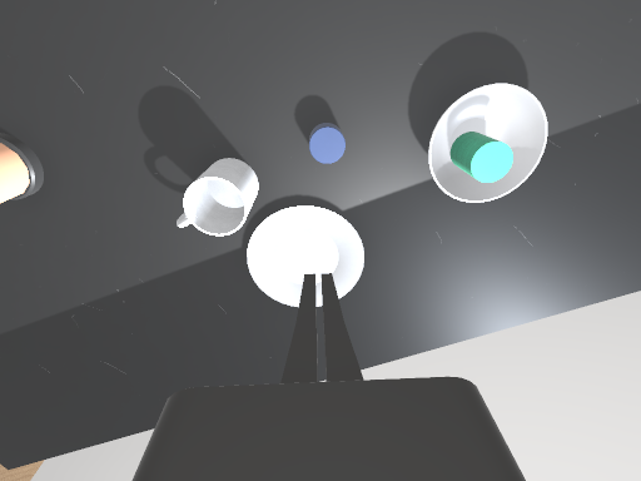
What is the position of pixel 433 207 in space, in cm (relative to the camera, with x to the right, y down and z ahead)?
(17.3, -5.1, 51.6)

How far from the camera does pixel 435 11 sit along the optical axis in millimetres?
403

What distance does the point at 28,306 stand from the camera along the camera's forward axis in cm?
58.7

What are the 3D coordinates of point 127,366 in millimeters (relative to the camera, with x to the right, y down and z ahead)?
(-375, 244, 655)

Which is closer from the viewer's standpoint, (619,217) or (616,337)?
(619,217)

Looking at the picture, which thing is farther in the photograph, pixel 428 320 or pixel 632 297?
pixel 632 297

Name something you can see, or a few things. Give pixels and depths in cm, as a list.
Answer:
- mug [219,198]: 50.0 cm
- bowl [496,120]: 45.5 cm
- plate [304,251]: 54.2 cm
- cylinder [327,143]: 43.5 cm

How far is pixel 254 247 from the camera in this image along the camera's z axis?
52.7cm

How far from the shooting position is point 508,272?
22.48 inches

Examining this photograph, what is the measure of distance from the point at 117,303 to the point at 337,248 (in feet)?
1.30

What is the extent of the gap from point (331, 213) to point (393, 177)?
0.10 meters

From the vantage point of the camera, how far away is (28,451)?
770 mm

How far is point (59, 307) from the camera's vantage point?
59.0 centimetres

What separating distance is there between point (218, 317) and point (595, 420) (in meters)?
0.62

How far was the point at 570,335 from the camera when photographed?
2.124 ft

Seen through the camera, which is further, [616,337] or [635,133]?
[616,337]

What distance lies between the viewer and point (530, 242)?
0.55 meters

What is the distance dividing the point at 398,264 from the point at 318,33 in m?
0.35
